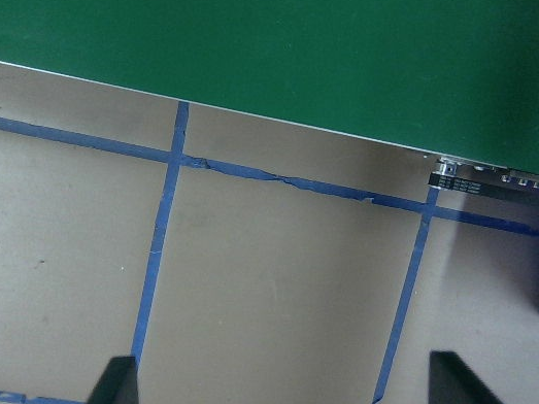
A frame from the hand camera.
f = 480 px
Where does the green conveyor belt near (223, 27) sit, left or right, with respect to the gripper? Left.
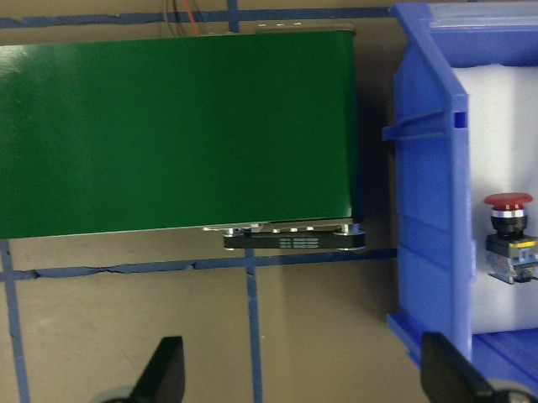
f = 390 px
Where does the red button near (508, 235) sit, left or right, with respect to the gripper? Right.
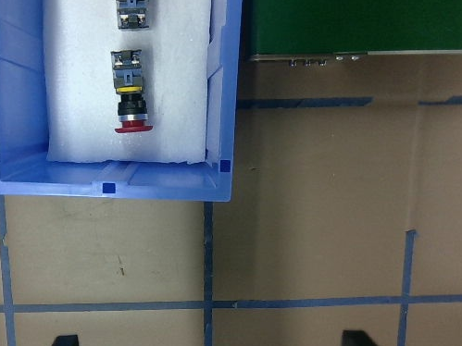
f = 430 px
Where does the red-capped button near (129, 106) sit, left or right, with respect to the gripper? Left.
